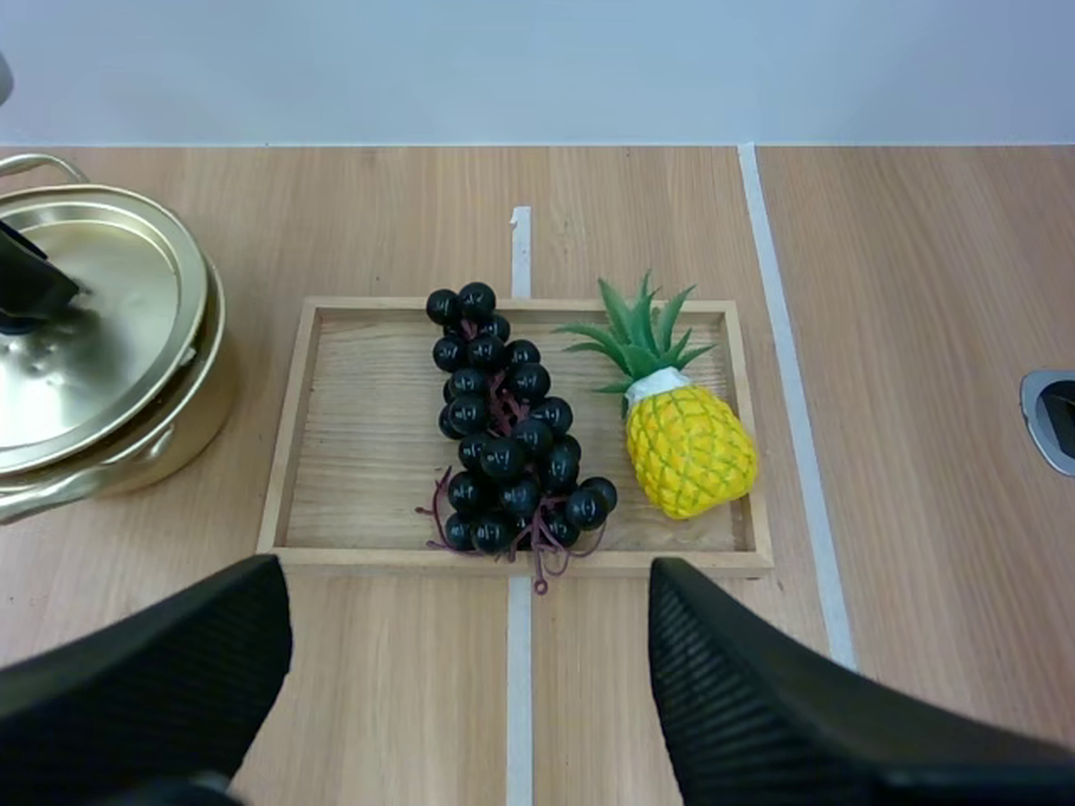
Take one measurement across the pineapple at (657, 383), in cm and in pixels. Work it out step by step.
Real size ~ 12.1 cm
Edges: (620, 295), (709, 508)
Size in pixels = sqrt((709 - 620)**2 + (508 - 295)**2) = 231 px
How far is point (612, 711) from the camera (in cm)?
32.0
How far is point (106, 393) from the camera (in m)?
0.31
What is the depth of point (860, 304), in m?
0.42
